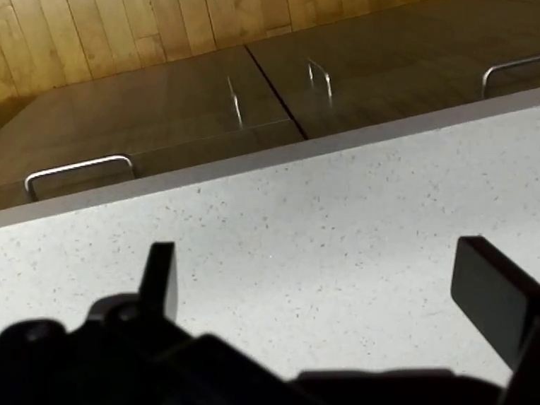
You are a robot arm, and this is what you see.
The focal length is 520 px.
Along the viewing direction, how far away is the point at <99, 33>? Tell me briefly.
Somewhere near 110.3 centimetres.
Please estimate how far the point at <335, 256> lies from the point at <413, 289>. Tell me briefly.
7.4 centimetres or so.
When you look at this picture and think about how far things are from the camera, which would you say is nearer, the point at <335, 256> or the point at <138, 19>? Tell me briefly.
The point at <335, 256>.
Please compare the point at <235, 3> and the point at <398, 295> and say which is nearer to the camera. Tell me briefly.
The point at <398, 295> is nearer the lens.
